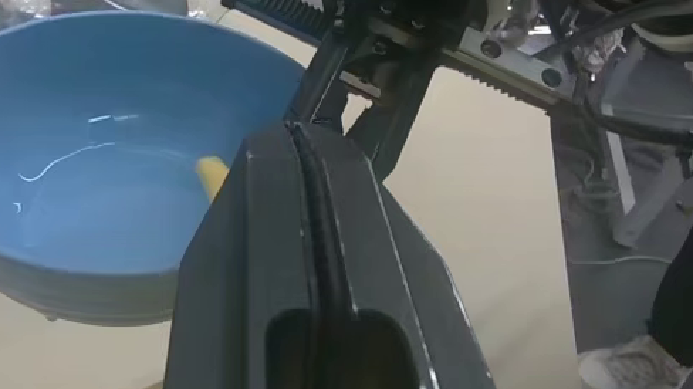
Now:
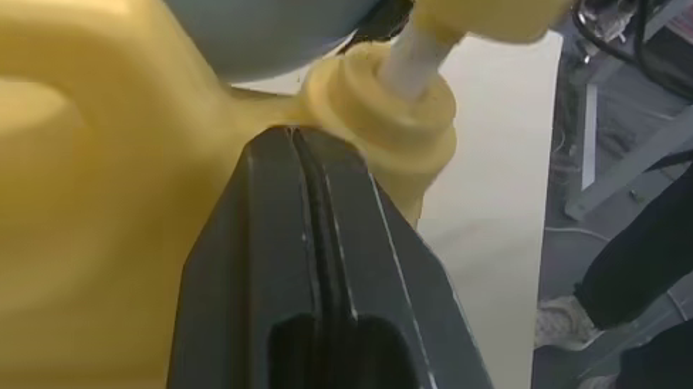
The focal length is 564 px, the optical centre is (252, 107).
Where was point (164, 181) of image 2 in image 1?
out of view
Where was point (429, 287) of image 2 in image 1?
on the gripper
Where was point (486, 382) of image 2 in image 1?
on the gripper
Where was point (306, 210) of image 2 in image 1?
on the gripper
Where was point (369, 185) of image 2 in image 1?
on the gripper
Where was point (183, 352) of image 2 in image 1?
on the gripper
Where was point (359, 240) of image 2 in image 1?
on the gripper
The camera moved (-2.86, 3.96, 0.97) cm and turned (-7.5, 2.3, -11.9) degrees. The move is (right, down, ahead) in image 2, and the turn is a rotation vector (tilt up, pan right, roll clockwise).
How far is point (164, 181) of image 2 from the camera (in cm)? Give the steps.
Match in image 1: out of view, so can't triangulate
Depth ≈ 9.0 cm
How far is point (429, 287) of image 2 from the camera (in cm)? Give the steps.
Match in image 1: it moves with the camera, so can't triangulate
Depth ≈ 6.1 cm
